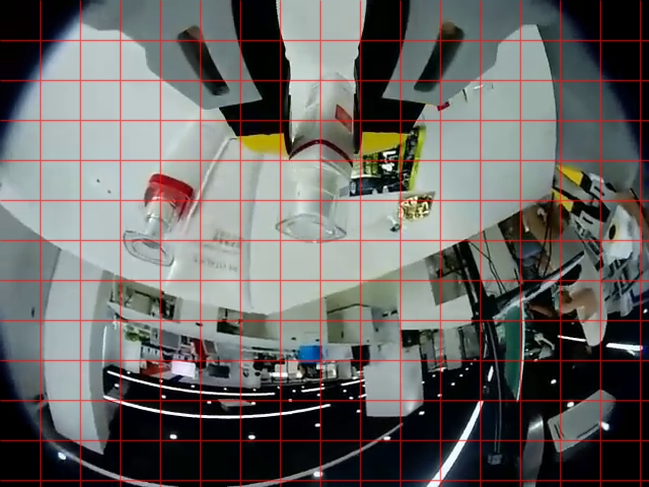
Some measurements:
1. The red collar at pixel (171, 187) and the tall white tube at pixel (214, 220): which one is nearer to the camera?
The red collar.
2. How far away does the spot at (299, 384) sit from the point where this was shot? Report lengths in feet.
About 17.3 ft.
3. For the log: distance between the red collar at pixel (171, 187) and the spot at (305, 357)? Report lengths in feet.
About 10.1 ft.
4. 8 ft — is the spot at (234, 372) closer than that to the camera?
Nope.
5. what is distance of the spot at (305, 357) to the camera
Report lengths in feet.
About 9.0 ft.
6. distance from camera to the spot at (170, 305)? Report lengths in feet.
About 10.7 ft.
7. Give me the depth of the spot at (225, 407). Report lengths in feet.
About 13.8 ft.
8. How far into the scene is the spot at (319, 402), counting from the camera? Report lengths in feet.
About 16.2 ft.
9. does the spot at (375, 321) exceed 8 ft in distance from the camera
Yep.
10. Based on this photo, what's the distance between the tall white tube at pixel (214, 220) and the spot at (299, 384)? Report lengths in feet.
About 21.3 ft.
